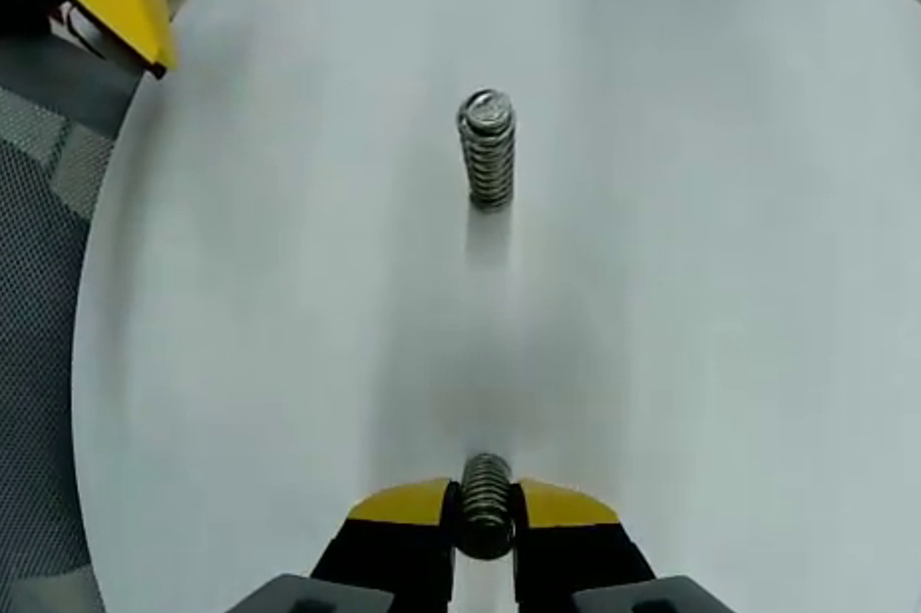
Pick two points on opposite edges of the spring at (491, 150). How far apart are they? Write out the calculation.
Real size ≈ 1.4 cm
Edge pixels: (464, 150), (514, 150)
Apparent size = 514 - 464 = 50 px
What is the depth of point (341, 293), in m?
0.154
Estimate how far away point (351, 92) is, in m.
0.168
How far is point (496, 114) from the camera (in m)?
0.099
